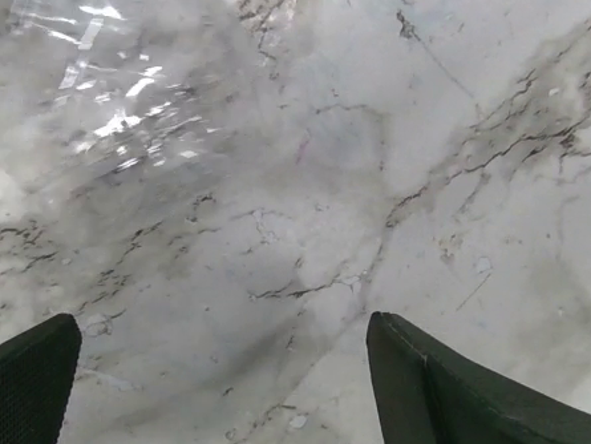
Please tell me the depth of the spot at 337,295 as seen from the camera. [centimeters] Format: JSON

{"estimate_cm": 18.9}

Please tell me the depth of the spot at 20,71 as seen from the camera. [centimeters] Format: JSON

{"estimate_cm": 15.4}

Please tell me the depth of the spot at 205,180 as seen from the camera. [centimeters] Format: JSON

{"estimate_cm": 17.2}

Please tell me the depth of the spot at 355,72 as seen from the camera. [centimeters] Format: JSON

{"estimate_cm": 18.3}

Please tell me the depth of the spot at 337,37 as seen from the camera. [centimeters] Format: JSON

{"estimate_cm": 18.0}

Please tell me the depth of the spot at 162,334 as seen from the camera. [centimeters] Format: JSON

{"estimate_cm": 17.3}

